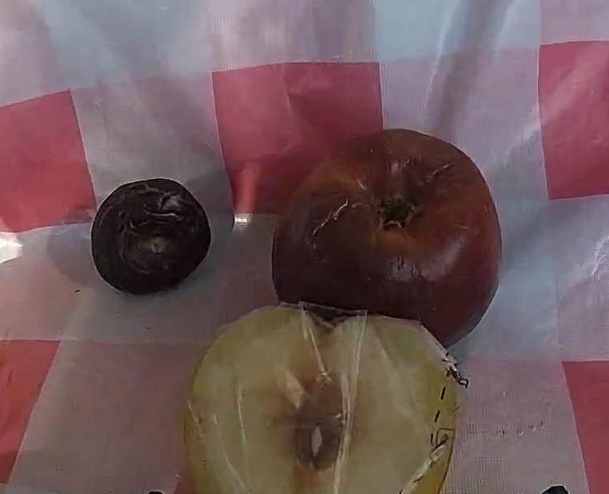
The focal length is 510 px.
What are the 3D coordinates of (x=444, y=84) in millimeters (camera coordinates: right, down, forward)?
(42, -53, 151)

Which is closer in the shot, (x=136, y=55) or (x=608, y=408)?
(x=608, y=408)

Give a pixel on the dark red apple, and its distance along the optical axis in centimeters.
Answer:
(390, 231), 12.0 centimeters

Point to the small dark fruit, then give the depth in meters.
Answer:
[151,248], 0.165 meters

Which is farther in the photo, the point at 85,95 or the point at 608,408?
the point at 85,95

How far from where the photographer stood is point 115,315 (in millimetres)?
171

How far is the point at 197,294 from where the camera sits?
17.4 cm

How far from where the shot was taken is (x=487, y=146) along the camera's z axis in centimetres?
15.6

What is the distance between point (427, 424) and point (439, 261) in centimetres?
4.0

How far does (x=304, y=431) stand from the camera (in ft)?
0.332

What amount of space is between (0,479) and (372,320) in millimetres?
122

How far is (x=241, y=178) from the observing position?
17.5 cm

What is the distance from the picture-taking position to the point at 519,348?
0.149 m

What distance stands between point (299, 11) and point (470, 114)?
0.063 meters

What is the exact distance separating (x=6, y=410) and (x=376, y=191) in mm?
135

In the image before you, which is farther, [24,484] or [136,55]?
[136,55]

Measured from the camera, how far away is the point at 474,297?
0.410 ft

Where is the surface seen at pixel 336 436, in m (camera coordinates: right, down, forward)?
(0.006, 0.039, 0.099)

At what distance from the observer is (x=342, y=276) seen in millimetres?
121
